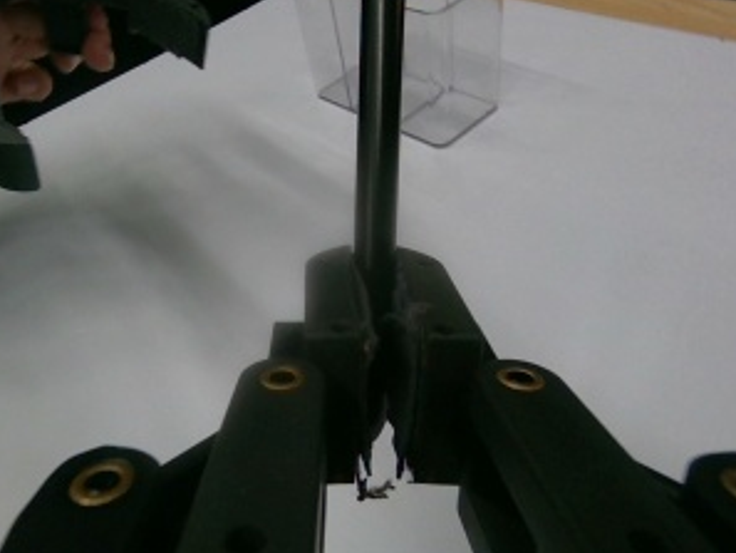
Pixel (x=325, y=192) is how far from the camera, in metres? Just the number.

0.332

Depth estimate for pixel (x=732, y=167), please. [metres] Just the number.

0.294

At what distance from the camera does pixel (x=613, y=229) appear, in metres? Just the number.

0.279

